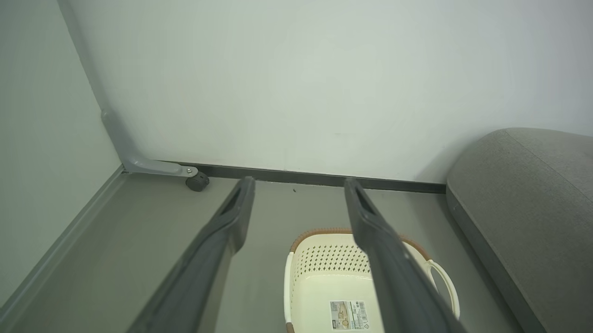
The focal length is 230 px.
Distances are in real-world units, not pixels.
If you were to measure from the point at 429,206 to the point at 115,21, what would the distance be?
0.991m

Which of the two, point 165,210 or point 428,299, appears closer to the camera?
point 428,299

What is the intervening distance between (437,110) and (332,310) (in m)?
0.571

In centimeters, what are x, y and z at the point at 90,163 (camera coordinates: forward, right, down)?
(53.0, -51.2, -3.4)

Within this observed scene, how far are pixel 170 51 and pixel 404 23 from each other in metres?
0.519

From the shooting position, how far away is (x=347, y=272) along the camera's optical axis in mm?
542

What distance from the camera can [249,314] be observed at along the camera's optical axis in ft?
1.514

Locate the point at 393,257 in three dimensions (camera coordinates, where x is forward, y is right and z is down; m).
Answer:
(0.074, 0.032, 0.027)

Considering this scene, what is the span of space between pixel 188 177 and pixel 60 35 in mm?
413

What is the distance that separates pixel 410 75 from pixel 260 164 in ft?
1.579

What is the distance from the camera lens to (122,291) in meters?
0.460

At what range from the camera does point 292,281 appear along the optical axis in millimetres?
427

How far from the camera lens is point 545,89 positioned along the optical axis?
0.543 m

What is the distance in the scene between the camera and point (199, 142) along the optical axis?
0.661 m

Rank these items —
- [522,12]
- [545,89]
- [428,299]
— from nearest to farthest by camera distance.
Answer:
[428,299]
[522,12]
[545,89]

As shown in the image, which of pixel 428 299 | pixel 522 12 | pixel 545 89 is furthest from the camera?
pixel 545 89

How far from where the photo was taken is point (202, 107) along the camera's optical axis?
0.588m

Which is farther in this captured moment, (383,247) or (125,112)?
(125,112)

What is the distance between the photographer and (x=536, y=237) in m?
0.436

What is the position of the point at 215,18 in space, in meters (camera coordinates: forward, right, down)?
(0.458, -0.173, -0.333)

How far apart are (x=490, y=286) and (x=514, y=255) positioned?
0.139 m

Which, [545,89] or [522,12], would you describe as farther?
[545,89]

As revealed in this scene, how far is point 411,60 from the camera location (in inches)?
20.21
